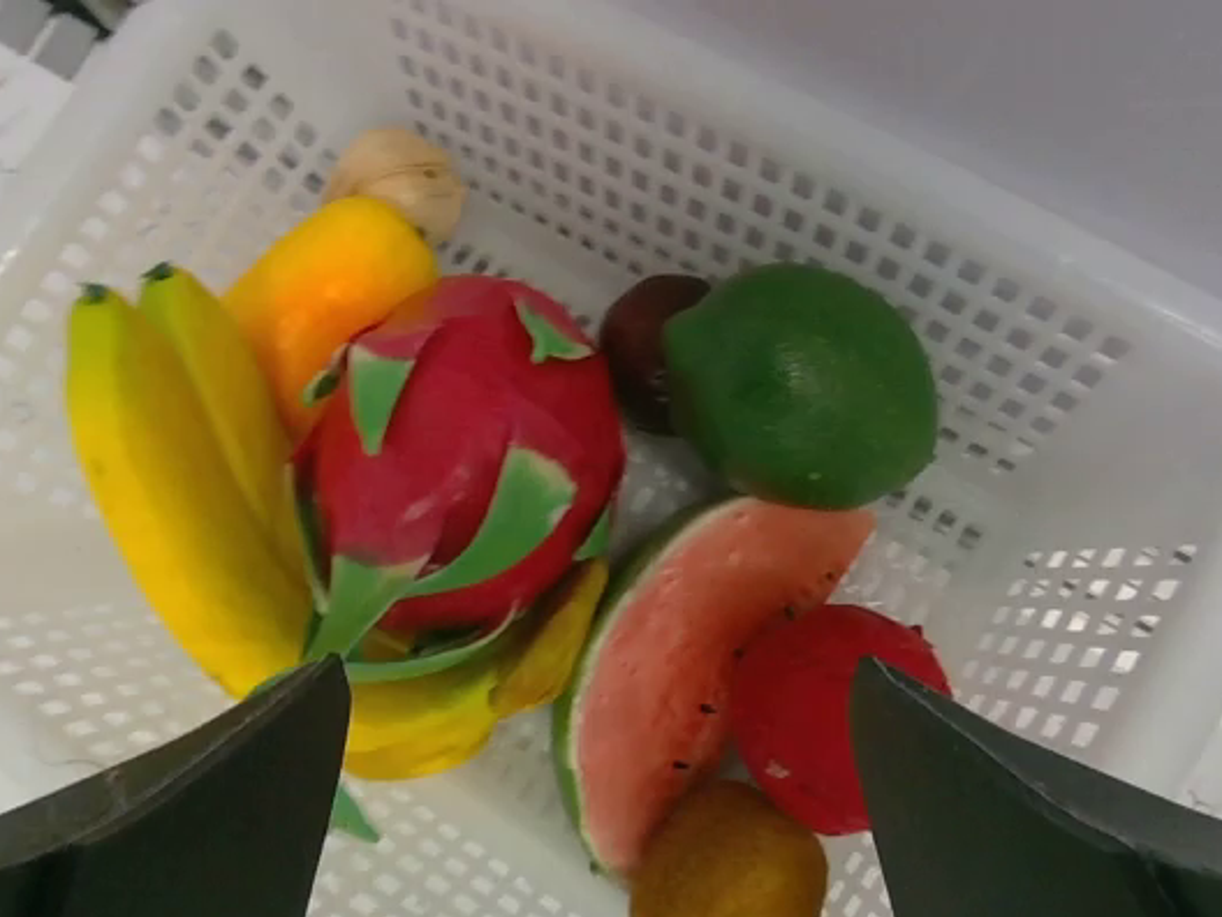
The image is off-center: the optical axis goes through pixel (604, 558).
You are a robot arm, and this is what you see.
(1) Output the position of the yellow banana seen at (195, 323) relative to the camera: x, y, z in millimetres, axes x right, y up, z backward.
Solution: (-115, 66, -253)
